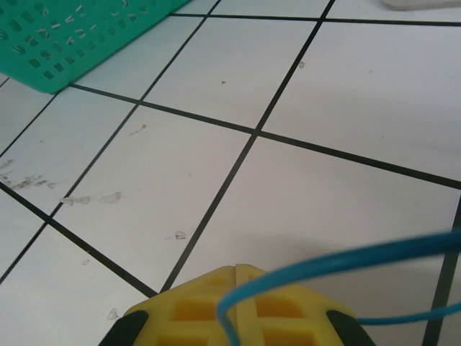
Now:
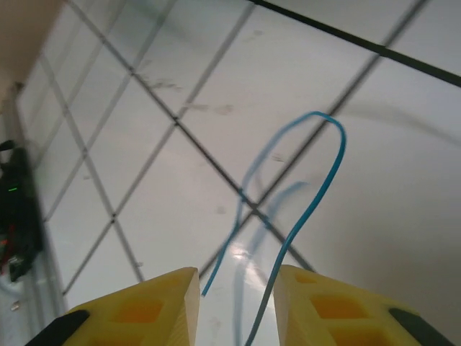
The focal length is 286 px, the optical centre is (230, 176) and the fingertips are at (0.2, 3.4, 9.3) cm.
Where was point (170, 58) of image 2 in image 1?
[40, 156]
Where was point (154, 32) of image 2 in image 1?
[19, 133]
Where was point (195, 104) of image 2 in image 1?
[73, 197]
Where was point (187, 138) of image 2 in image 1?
[62, 236]
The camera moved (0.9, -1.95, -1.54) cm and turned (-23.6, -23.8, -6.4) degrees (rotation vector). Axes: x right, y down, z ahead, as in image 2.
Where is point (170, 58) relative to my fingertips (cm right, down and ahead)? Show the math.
Match in image 1: (40, 156)
Lens distortion: small
With the camera's turn undone = (40, 156) rotated by (23.6, 23.8, 6.4) degrees = (178, 25)
Shift in y = 25 - 58 = -33 px
Pixels from centre = 25 - 176 = -151 px
Depth = (focal length * move down - pixels from centre * move ahead) / shift = (286 * (-1.95) - (-151) * (-1.54)) / (-33) = (-557.7 - 232.54) / (-33) = -790.24 / (-33) = 23.9 cm
Right of the camera = (x - centre x) * depth / focal length = (170 - 230) * 23.9 / 286 = -5.0 cm
Down from the camera = (y - centre y) * depth / focal length = (58 - 176) * 23.9 / 286 = -9.9 cm
From the fingertips = (right, down, depth) - fingertips = (-5.0, -9.9, 23.9) - (0.2, 3.4, 9.3) = (-5.2, -13.3, 14.6) cm
Between the fingers? no
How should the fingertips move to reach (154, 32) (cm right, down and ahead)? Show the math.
Match in image 1: (19, 133)
Lens distortion: small
With the camera's turn undone = (19, 133) rotated by (23.6, 23.8, 6.4) degrees = (160, 0)
Shift in y = 0 - 32 = -32 px
Pixels from centre = 0 - 176 = -176 px
Depth = (focal length * move down - pixels from centre * move ahead) / shift = (286 * (-1.95) - (-176) * (-1.54)) / (-32) = (-557.7 - 271.04) / (-32) = -828.74 / (-32) = 25.9 cm
Right of the camera ≈ -6.9 cm
Down from the camera ≈ -13.2 cm
From the fingertips = (right, down, depth) - fingertips = (-6.9, -13.2, 25.9) - (0.2, 3.4, 9.3) = (-7.1, -16.6, 16.6) cm
Between the fingers? no
